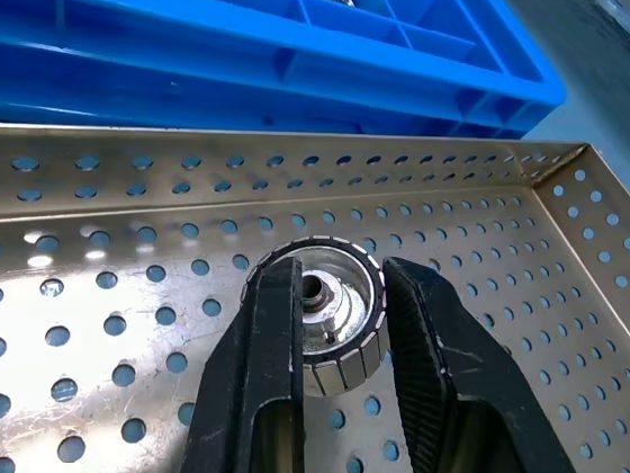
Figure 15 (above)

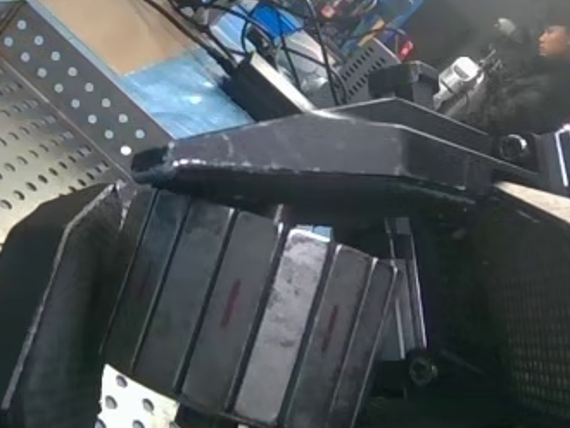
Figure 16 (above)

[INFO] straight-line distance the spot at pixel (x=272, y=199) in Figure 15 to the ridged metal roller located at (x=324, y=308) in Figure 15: 8.0 cm
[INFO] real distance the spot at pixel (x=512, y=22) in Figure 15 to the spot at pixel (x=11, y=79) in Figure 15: 23.8 cm
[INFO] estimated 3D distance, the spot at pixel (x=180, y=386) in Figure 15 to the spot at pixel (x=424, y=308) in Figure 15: 8.0 cm
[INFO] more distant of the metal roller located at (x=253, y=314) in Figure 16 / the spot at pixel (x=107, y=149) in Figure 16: the spot at pixel (x=107, y=149) in Figure 16
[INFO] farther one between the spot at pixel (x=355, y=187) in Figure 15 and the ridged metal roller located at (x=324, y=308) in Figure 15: the spot at pixel (x=355, y=187) in Figure 15
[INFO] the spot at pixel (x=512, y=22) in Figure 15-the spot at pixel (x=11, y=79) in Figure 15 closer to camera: the spot at pixel (x=11, y=79) in Figure 15
